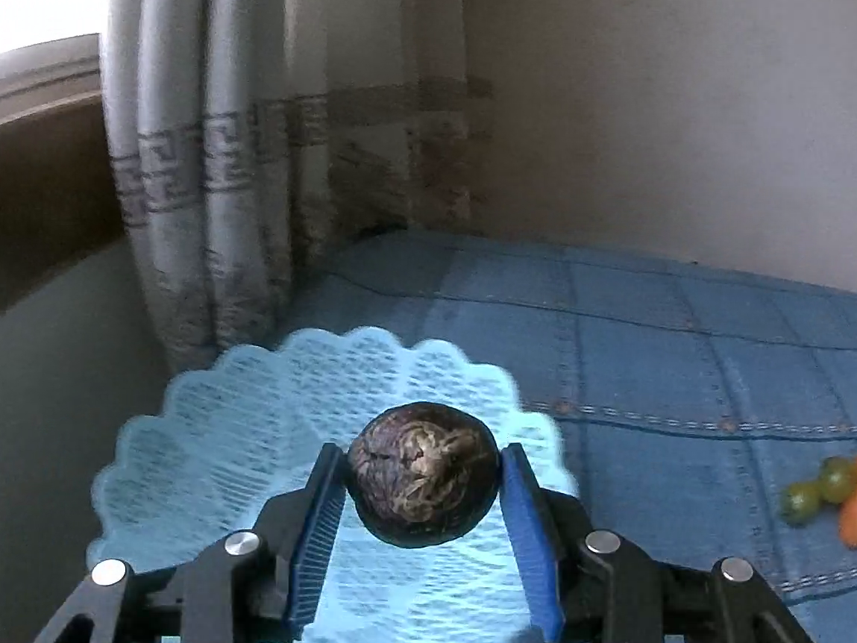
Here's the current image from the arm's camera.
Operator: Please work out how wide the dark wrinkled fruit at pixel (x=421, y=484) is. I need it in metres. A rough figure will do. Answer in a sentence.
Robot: The width across the dark wrinkled fruit at pixel (x=421, y=484) works out to 0.04 m.
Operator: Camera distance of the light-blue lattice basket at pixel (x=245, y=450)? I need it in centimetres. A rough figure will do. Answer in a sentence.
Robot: The camera sees the light-blue lattice basket at pixel (x=245, y=450) at a depth of 25 cm.
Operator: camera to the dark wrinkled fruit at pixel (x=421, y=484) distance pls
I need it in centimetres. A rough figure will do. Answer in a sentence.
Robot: From where the picture was taken, the dark wrinkled fruit at pixel (x=421, y=484) is about 10 cm away.
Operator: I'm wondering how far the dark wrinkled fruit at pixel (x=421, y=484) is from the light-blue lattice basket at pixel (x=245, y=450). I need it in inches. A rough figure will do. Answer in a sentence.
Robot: The distance from the light-blue lattice basket at pixel (x=245, y=450) to the dark wrinkled fruit at pixel (x=421, y=484) is 7 in.
